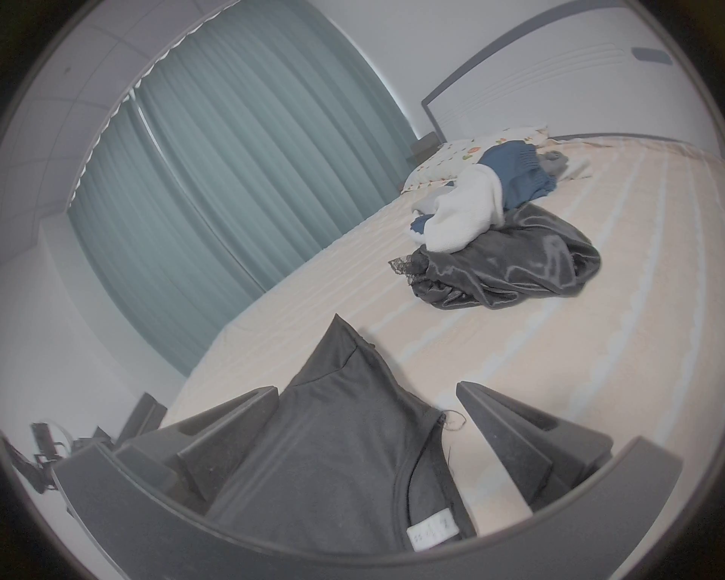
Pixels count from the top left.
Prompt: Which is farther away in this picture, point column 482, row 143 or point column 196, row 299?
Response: In terms of distance to the camera, between point column 482, row 143 and point column 196, row 299 the larger belongs to point column 196, row 299.

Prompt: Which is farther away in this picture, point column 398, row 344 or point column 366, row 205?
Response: In terms of distance to the camera, between point column 398, row 344 and point column 366, row 205 the larger belongs to point column 366, row 205.

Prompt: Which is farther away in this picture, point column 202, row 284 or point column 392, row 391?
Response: In terms of distance to the camera, between point column 202, row 284 and point column 392, row 391 the larger belongs to point column 202, row 284.

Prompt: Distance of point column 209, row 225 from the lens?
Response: From the look of it, point column 209, row 225 is 1.24 metres from the camera.

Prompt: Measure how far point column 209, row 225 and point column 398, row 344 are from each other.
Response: The vector from point column 209, row 225 to point column 398, row 344 has a length of 1.69 metres.

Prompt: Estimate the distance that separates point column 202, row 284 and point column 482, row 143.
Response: Straight-line distance, point column 202, row 284 to point column 482, row 143: 2.08 metres.

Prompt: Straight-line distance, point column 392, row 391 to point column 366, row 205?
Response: The distance separating point column 392, row 391 and point column 366, row 205 is roughly 1.46 metres.

